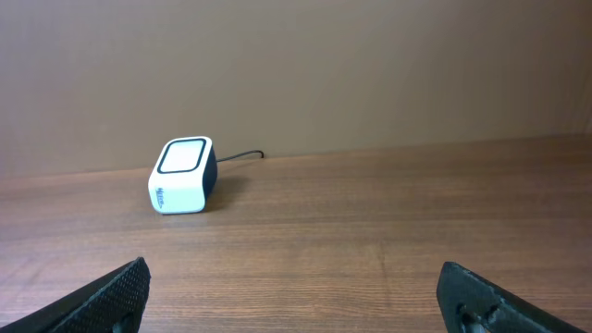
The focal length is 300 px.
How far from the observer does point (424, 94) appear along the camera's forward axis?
1.864ft

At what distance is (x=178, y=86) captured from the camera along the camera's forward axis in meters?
0.588

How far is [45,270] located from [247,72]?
1.421 ft

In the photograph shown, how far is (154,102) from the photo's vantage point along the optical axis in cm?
60.4

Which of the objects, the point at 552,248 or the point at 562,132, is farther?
the point at 562,132

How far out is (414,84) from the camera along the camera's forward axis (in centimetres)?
56.0

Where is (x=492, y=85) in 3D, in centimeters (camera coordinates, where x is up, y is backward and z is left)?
(14.8, -55.2, -37.0)

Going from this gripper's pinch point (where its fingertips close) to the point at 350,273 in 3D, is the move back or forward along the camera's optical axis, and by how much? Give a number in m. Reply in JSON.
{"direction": "forward", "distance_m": 0.239}

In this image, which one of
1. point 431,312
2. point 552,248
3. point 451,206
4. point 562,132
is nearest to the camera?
point 431,312

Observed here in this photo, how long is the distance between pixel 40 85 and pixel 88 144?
142 mm

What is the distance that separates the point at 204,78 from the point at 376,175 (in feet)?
1.216

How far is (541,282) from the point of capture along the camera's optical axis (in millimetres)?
294

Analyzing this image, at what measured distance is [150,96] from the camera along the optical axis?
60.0cm

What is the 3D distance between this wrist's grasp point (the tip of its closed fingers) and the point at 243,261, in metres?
0.293

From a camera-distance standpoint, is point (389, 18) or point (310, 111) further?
point (310, 111)

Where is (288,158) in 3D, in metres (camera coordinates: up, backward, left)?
(0.014, -0.630, 0.011)

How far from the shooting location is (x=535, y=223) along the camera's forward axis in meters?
0.371

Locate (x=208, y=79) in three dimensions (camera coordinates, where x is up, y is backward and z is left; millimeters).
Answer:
(166, -578, 163)

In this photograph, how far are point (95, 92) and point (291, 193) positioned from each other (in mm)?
454

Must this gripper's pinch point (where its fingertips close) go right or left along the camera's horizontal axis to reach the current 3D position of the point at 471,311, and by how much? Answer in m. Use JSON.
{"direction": "right", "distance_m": 0.047}

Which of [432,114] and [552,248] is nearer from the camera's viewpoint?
[552,248]

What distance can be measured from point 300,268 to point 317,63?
37.2cm

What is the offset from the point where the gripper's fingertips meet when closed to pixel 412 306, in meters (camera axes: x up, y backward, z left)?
(-0.101, -0.192, -0.114)

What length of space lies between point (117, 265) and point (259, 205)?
208 mm

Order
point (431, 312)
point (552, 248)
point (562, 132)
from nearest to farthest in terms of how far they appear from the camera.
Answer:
1. point (431, 312)
2. point (552, 248)
3. point (562, 132)

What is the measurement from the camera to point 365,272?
331 millimetres

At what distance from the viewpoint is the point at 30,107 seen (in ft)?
2.049
